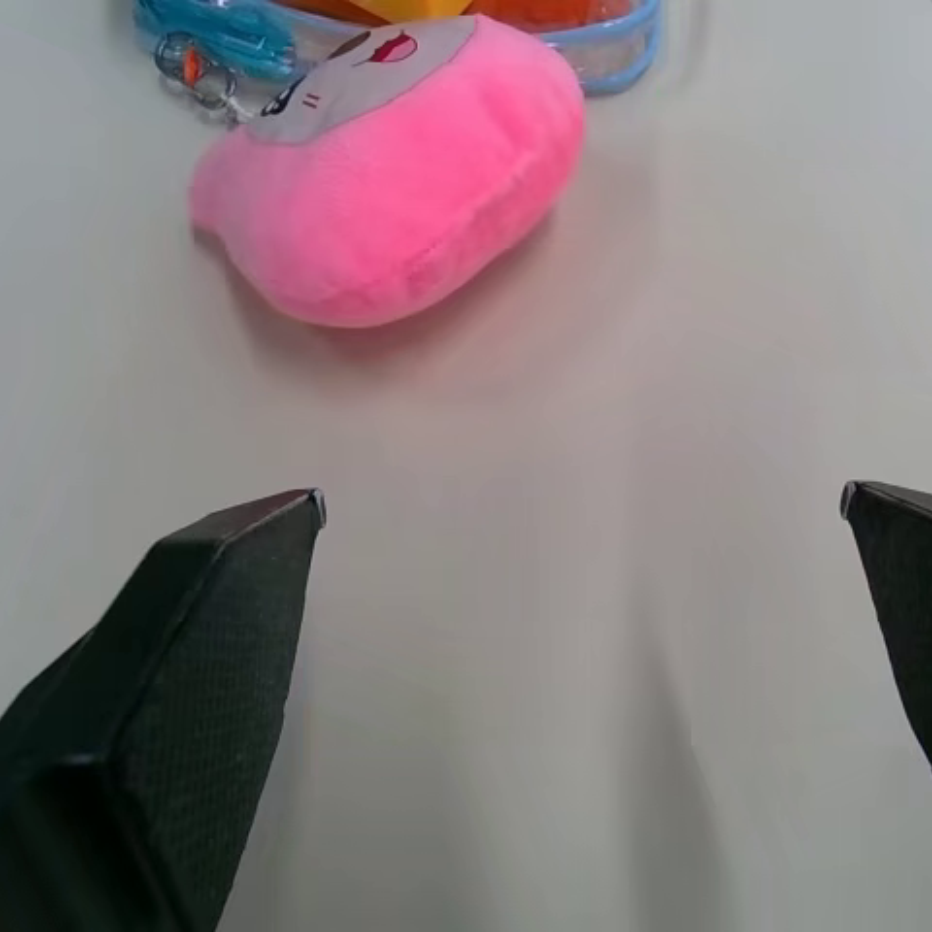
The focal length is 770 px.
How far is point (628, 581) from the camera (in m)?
0.17
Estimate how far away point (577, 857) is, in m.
0.14
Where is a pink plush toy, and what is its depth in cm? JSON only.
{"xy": [404, 183], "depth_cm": 16.9}
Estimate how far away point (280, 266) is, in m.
0.17
